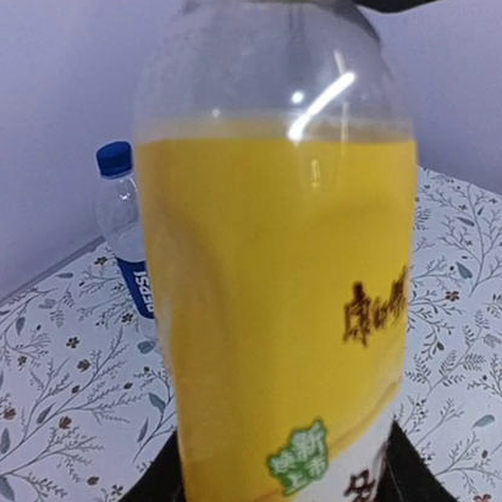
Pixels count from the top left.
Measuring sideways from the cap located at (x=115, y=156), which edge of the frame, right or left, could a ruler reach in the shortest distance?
left

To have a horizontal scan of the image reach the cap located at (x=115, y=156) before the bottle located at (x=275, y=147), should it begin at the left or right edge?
left

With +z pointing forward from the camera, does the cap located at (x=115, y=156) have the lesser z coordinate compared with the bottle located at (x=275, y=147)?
no

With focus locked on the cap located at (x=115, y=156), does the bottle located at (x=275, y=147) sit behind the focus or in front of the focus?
in front of the focus

